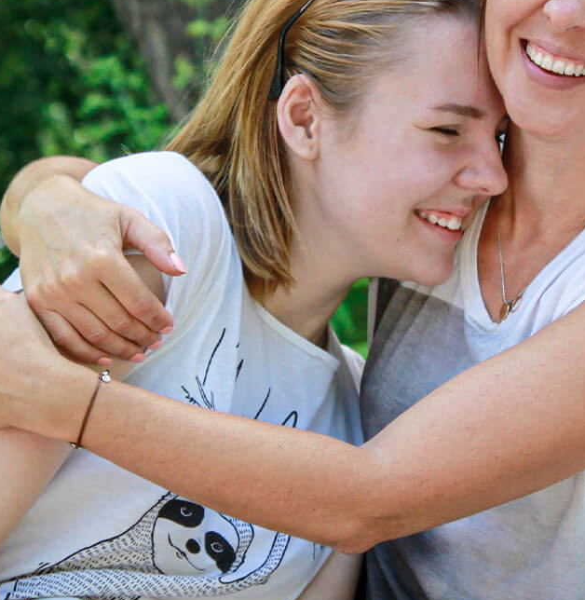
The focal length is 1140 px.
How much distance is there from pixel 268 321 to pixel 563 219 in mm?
629

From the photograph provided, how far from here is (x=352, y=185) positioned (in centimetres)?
230

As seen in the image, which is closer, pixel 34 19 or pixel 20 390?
pixel 20 390

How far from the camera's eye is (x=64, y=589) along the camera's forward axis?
207 centimetres

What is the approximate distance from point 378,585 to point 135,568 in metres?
0.59

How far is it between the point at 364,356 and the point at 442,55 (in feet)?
3.79

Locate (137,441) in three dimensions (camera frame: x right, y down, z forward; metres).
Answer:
(-0.25, 0.23, 1.86)

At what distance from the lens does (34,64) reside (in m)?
6.85

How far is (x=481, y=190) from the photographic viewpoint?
2267 millimetres

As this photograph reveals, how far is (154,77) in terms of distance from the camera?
4.35 metres

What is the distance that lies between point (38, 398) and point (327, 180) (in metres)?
0.81

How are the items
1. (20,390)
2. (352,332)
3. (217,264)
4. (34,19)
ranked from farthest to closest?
(34,19) → (352,332) → (217,264) → (20,390)

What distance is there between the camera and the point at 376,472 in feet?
6.22

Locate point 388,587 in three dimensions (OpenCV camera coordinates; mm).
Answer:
(204, 604, 2424)

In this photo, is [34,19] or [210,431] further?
[34,19]

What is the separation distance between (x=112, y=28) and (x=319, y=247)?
404 centimetres

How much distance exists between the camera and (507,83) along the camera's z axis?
6.87 ft

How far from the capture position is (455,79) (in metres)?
2.22

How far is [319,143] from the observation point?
7.70ft

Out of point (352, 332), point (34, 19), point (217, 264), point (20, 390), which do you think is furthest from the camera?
point (34, 19)

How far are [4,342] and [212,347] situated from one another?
1.47 ft

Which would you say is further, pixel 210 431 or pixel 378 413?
pixel 378 413

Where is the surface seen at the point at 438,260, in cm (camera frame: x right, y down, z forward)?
(30, -8, 230)
